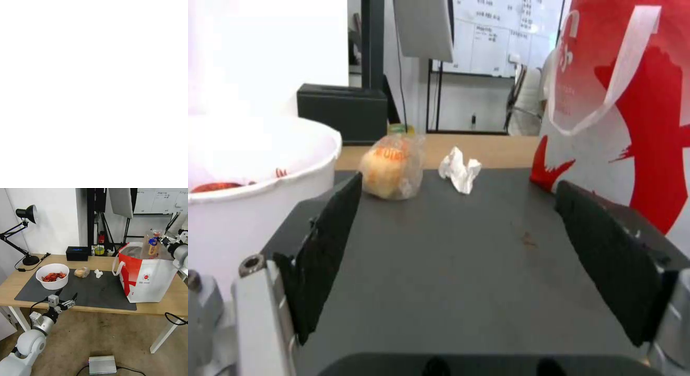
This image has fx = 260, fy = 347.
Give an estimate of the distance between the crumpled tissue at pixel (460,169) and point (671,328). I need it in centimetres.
41.2 cm.
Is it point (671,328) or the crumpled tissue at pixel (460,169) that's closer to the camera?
Point (671,328).
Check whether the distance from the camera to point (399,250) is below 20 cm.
Nope.
